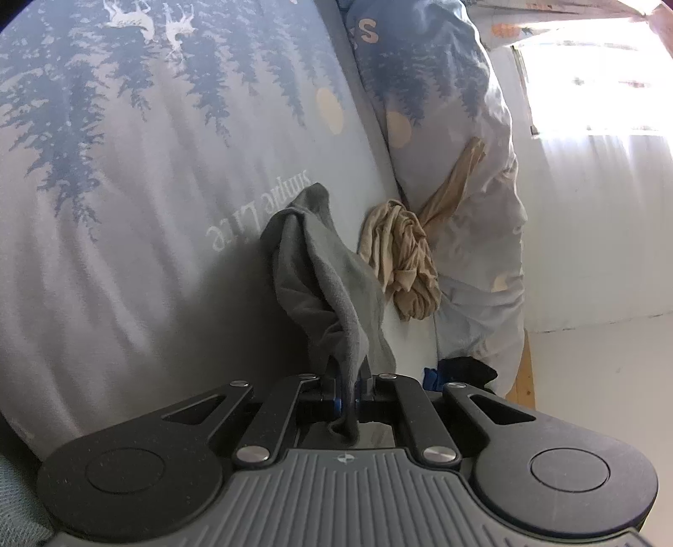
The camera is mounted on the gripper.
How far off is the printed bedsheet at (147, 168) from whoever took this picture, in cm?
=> around 15.8 cm
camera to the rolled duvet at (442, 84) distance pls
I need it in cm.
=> around 52.5 cm
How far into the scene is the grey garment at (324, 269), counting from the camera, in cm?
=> around 16.6 cm
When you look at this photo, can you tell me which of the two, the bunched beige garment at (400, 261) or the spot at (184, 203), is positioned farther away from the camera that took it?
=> the bunched beige garment at (400, 261)
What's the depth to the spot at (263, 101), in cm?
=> around 26.8 cm
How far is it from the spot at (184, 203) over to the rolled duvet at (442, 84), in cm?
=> around 58.0 cm
